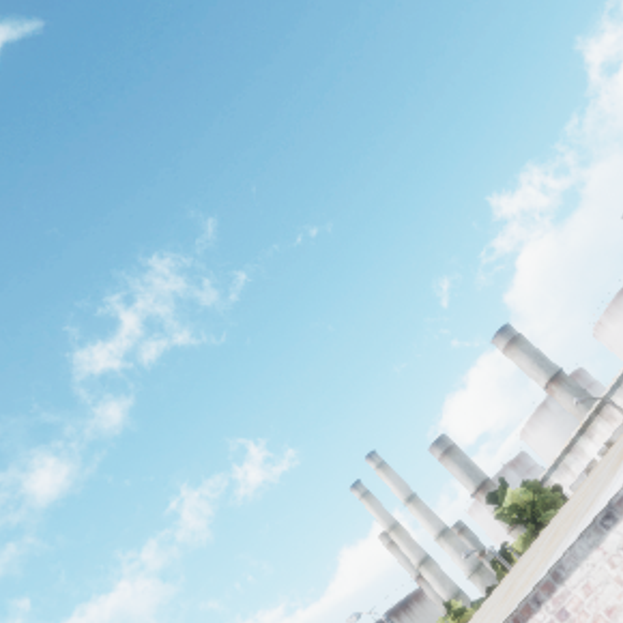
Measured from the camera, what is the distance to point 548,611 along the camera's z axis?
357 inches

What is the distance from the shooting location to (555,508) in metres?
30.0

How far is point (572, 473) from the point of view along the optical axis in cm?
4826

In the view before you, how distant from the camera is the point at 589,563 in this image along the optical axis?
8345mm

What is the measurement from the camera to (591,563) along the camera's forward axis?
8.32 metres

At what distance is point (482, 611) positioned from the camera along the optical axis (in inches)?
646

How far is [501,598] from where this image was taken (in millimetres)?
13183

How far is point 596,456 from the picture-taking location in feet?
152
